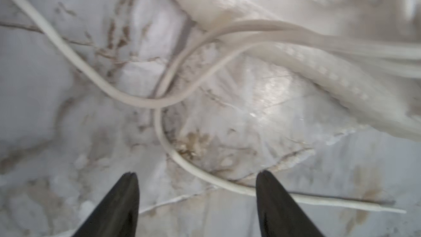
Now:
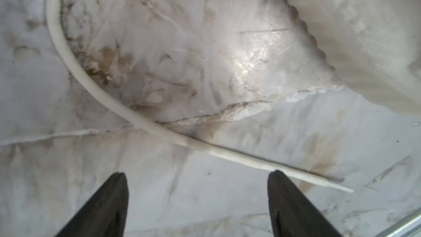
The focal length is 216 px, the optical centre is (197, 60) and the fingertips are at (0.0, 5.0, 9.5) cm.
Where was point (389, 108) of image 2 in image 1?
[407, 138]
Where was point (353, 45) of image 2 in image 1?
[365, 106]
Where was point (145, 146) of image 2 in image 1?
[224, 202]
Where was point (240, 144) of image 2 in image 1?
[298, 186]
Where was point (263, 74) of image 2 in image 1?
[304, 128]
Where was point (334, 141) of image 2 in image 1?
[374, 169]
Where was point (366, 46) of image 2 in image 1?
[373, 107]
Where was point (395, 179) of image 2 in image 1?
out of view
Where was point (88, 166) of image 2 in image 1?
[182, 226]
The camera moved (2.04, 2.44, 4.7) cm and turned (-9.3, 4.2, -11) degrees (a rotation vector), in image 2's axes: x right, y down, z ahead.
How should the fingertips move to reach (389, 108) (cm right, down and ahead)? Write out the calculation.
In image 1: (407, 138)
Lens distortion: small, but non-square pixels can throw off triangulation
Depth: about 9.7 cm
Right of the camera: about 8.7 cm
Down from the camera: about 2.0 cm
Offset = (right, down, depth) - fingertips = (8.7, 2.0, 9.7) - (0.0, 5.0, 9.5) = (8.7, -3.0, 0.2) cm
Between the fingers? no
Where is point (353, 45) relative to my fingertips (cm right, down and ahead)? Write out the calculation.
In image 1: (365, 106)
Lens distortion: small
With the camera's turn undone = (365, 106) rotated by (9.3, -4.2, 11) degrees = (329, 96)
Disparity in y = 96 - 45 = 51 px
Pixels from centre = 96 - 60 = 36 px
Depth = (focal length * move down - pixels from centre * move ahead) / disparity = (216 * 2.44 - 36 * 4.7) / 51 = (527.04 - 169.2) / 51 = 357.84 / 51 = 7.0 cm
Right of the camera = (x - centre x) * depth / focal length = (353 - 197) * 7.0 / 216 = 5.1 cm
Down from the camera = (y - centre y) * depth / focal length = (45 - 60) * 7.0 / 216 = -0.5 cm
Offset = (right, down, depth) - fingertips = (5.1, -0.5, 7.0) - (0.0, 5.0, 9.5) = (5.1, -5.5, -2.5) cm
Between the fingers? no
